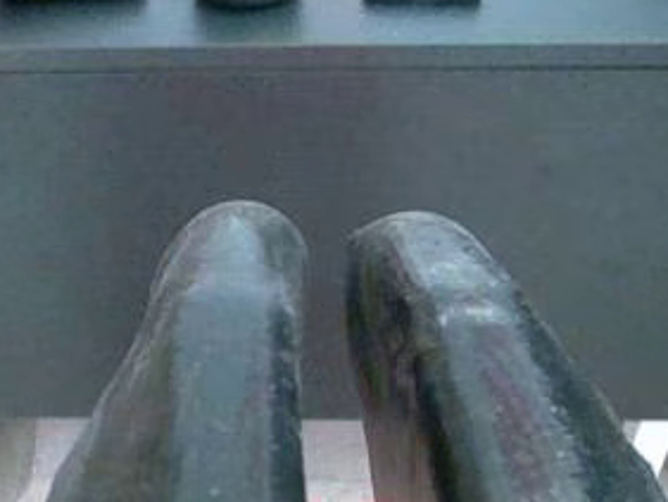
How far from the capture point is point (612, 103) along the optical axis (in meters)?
0.601

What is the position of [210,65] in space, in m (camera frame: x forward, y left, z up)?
(0.589, 0.076, 0.112)

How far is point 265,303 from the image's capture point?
0.245 ft

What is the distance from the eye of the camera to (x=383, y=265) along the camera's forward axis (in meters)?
0.083

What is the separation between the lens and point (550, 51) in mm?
585

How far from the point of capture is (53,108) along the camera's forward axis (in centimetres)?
58.9

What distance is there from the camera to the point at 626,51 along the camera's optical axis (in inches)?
22.73

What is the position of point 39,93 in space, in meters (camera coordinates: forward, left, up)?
(0.582, 0.181, 0.095)

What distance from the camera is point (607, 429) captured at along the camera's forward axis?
0.066m

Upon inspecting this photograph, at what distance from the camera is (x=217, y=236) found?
3.35 inches

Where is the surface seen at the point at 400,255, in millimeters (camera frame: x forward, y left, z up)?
(82, -5, -1)

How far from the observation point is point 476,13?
0.607 metres
